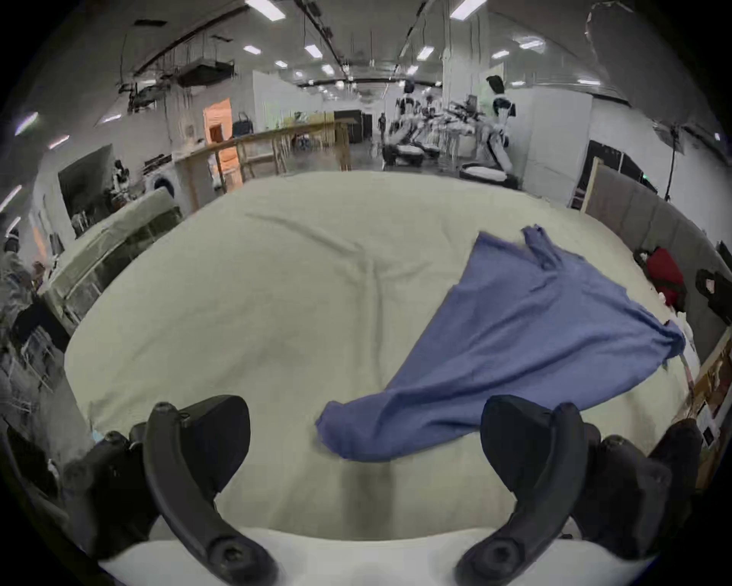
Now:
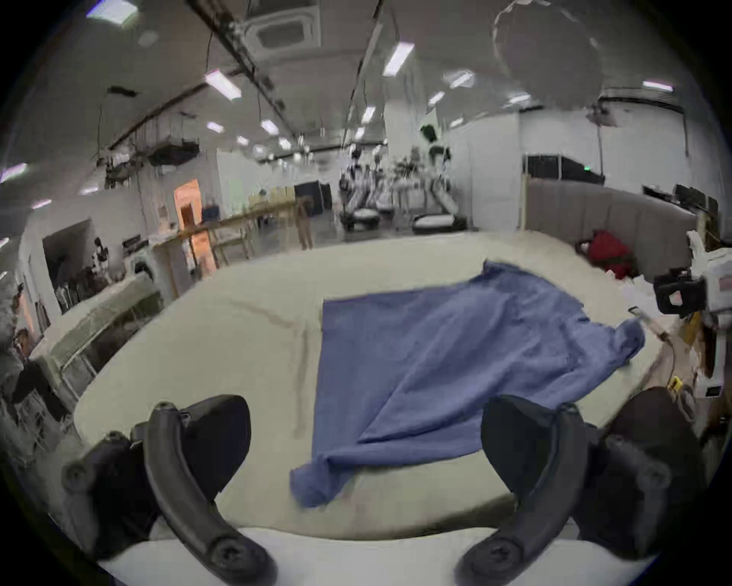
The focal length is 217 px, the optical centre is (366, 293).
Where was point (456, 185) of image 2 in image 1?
[514, 143]
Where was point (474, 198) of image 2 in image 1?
[529, 163]
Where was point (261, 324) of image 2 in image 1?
[305, 247]
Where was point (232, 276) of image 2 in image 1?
[259, 192]
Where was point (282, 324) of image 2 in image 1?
[335, 250]
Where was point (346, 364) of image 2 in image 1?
[442, 325]
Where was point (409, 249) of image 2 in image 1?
[476, 194]
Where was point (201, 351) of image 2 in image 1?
[218, 277]
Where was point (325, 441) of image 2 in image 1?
[421, 448]
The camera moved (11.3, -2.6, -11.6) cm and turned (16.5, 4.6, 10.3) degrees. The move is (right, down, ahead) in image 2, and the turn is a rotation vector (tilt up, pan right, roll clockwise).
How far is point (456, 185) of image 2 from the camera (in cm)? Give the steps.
Match in image 1: (514, 143)
Lens distortion: too large to triangulate
Depth by eye ~ 332.0 cm
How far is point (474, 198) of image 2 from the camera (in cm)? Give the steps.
Match in image 1: (529, 163)
Lens distortion: too large to triangulate
Depth by eye ~ 300.0 cm
